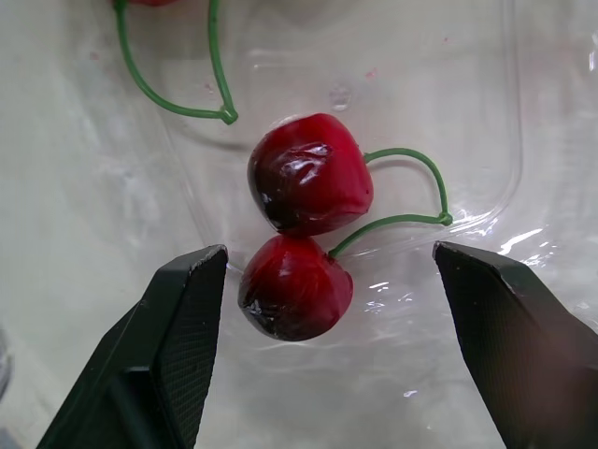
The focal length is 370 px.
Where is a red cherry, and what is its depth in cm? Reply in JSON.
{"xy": [295, 292], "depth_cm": 8.6}
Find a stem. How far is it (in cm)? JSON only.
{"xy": [443, 219], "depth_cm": 11.3}
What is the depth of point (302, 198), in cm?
8.4
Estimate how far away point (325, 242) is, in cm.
11.5
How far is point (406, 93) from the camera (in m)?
0.107
